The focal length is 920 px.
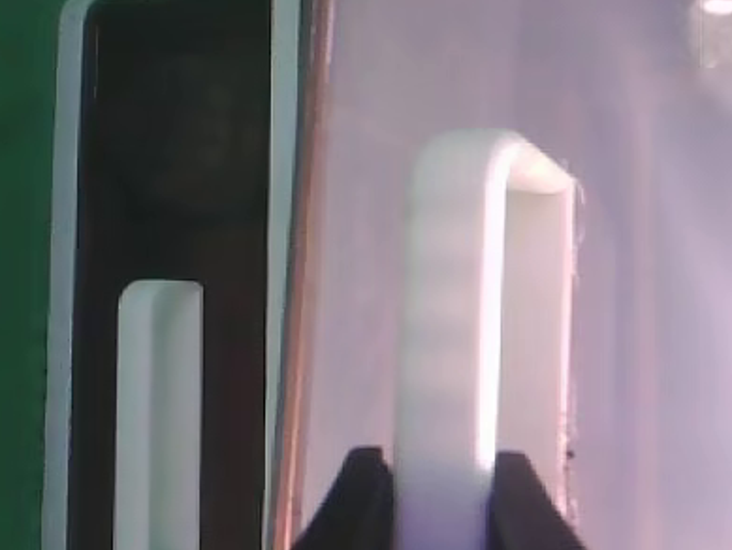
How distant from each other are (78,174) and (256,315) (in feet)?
0.297

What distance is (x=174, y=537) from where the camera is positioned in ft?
0.999

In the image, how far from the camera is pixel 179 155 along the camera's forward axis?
0.336 meters

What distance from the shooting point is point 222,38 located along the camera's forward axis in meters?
0.334

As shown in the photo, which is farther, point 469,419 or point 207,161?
point 207,161

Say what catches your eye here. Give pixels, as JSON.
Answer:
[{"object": "drawer", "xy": [661, 204]}]

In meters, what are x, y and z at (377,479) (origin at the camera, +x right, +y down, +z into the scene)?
(0.001, 0.023, 0.106)

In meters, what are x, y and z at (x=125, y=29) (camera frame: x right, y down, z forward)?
(-0.089, -0.092, 0.352)

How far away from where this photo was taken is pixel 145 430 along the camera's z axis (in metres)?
0.297

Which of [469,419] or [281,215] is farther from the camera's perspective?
[281,215]

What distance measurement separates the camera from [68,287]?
0.344 meters

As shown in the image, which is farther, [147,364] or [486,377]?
[147,364]

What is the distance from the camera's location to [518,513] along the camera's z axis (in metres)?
0.097

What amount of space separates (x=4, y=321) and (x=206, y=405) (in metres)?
0.075

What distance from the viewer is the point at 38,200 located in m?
0.343

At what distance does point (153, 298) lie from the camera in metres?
0.299
